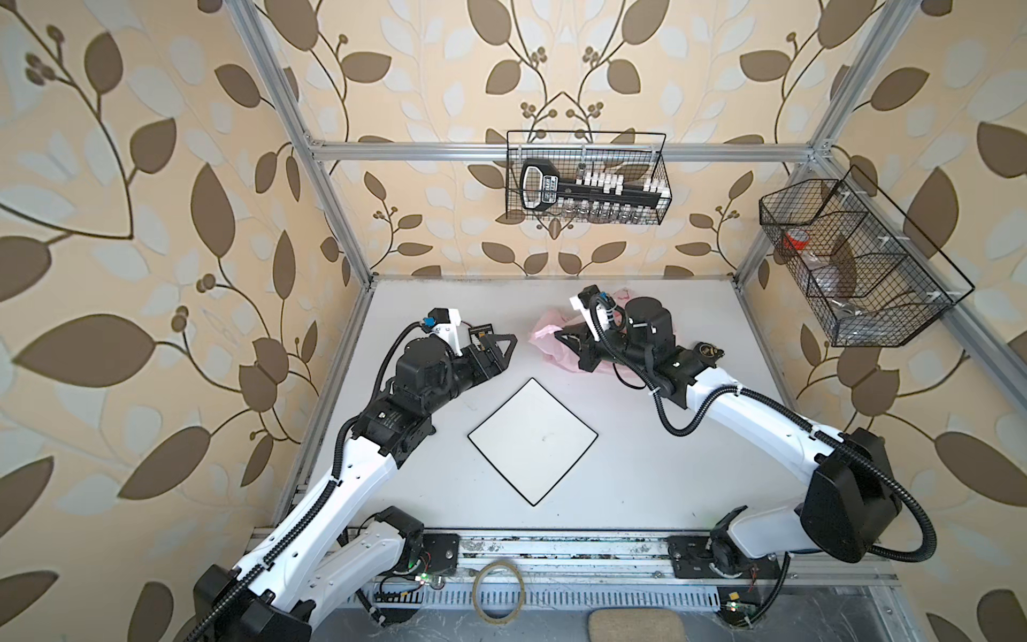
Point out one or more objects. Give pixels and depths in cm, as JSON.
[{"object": "black wire back basket", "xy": [558, 178], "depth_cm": 84.0}, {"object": "black wire side basket", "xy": [871, 277], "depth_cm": 74.3}]
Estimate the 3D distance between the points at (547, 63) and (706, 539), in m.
1.003
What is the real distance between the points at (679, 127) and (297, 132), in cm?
87.0
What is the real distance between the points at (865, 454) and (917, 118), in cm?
66.1
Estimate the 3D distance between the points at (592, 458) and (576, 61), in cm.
84.3
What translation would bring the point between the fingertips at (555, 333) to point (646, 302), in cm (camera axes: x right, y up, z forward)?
13.7, 5.4, -14.5
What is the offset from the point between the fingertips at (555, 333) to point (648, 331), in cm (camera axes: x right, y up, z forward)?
13.2, 0.8, -16.9
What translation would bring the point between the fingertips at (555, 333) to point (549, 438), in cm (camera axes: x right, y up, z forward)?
-0.6, -24.5, 12.5
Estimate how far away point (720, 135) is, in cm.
91.9
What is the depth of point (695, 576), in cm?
72.9
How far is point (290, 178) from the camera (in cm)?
90.0
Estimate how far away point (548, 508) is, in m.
0.808
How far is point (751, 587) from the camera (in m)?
0.719
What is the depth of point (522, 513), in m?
0.814
